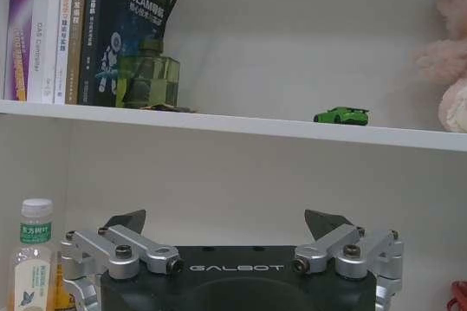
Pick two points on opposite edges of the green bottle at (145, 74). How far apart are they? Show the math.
True span ≈ 9.5 cm
Edges: (118, 74), (178, 74)
Span in the image = 178 - 118 = 60 px
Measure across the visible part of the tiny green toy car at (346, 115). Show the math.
True span ≈ 6.2 cm
Edges: (318, 113), (367, 117)
Span in the image = √((367 - 318)² + (117 - 113)²) = 49 px
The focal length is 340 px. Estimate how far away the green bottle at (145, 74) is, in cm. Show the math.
Depth = focal length × true span / span in the image = 340 × 9.5 / 60 = 53.8 cm
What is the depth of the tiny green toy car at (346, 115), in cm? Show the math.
Depth = focal length × true span / span in the image = 340 × 6.2 / 49 = 43.0 cm
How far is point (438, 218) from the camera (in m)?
0.551
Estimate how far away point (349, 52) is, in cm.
57.5
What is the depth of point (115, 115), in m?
0.420
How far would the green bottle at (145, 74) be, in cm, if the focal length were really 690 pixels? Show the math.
Depth = focal length × true span / span in the image = 690 × 9.5 / 60 = 109.2 cm
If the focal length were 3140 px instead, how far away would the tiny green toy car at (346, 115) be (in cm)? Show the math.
Depth = focal length × true span / span in the image = 3140 × 6.2 / 49 = 397.3 cm
